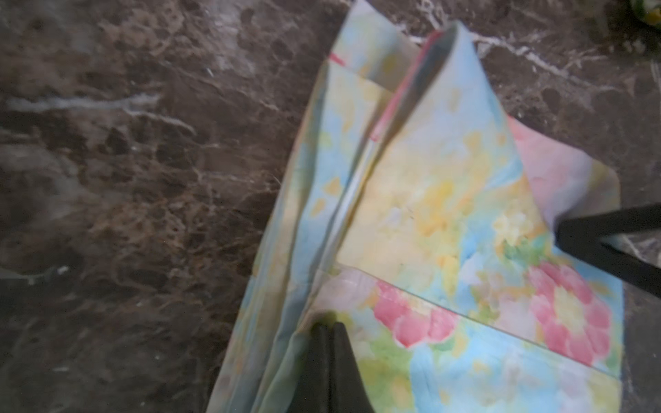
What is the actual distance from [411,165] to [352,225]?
3.3cm

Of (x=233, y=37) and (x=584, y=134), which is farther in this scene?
(x=584, y=134)

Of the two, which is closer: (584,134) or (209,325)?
(209,325)

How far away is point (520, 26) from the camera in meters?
0.149

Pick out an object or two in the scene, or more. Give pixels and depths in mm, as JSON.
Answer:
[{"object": "pastel skirt", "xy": [447, 214], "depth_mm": 101}]

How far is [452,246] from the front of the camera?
0.103m

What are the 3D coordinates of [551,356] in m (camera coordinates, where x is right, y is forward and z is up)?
(0.105, 0.109, -0.066)

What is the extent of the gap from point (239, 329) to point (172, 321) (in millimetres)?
28

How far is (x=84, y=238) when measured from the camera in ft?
0.284

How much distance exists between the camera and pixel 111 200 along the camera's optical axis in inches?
3.52

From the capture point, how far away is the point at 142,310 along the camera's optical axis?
89mm

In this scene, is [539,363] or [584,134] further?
[584,134]

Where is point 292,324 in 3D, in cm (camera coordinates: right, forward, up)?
(-1.3, 8.7, -4.2)

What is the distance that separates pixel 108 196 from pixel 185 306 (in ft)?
0.164

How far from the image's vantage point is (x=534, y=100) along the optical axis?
0.148 meters

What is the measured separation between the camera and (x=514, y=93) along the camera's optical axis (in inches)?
5.66

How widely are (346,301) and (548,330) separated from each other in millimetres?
101

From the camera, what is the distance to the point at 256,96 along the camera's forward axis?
0.346ft
